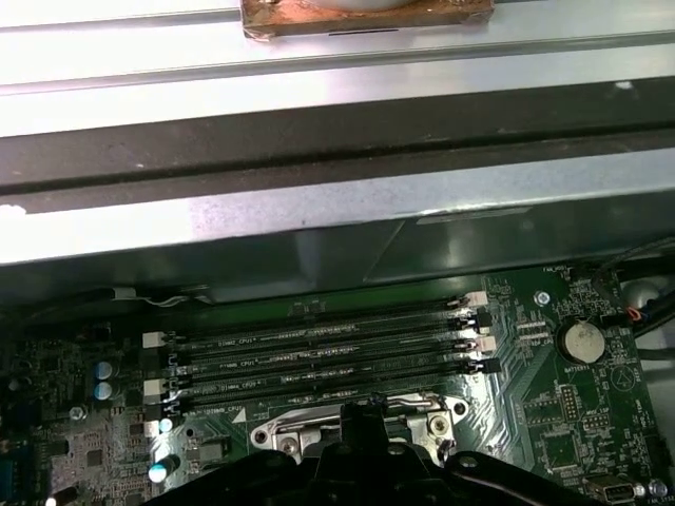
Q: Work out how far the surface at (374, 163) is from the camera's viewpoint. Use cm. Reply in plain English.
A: About 6.3 centimetres from the camera.
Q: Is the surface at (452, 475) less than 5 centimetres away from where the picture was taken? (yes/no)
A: No.
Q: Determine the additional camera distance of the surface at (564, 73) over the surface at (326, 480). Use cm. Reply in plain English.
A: by 16.2 centimetres
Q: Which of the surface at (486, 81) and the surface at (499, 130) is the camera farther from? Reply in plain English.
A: The surface at (486, 81) is deeper.
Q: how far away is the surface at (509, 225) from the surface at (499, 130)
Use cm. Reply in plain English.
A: I get 6.7 centimetres.
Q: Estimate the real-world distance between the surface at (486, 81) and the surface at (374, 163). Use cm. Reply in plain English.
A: It's about 23.4 centimetres.
